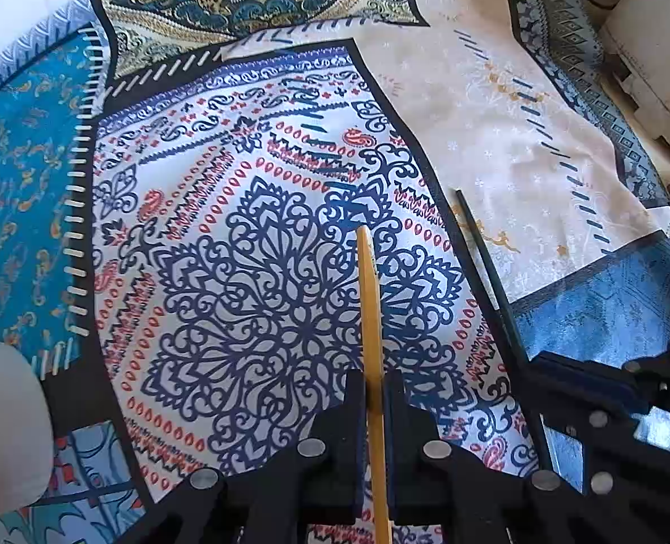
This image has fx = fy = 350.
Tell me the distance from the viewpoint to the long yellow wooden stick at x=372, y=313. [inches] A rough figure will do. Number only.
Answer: 5
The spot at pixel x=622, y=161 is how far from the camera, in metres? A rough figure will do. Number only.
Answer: 0.18
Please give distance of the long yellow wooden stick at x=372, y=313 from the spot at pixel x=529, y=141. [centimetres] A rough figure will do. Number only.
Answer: 16
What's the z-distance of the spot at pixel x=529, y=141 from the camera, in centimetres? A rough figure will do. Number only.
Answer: 18
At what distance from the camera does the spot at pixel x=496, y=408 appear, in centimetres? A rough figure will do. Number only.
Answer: 13
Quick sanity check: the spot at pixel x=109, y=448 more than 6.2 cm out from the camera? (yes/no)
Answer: yes
